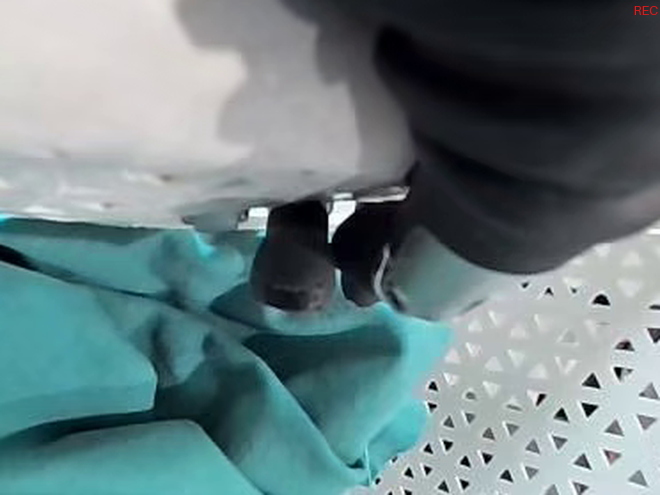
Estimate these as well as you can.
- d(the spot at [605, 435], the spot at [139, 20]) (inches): 8.0
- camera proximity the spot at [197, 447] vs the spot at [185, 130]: spot at [185, 130]
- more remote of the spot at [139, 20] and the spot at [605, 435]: spot at [605, 435]
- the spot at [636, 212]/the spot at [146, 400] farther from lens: spot at [146, 400]
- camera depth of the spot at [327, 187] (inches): 3.3
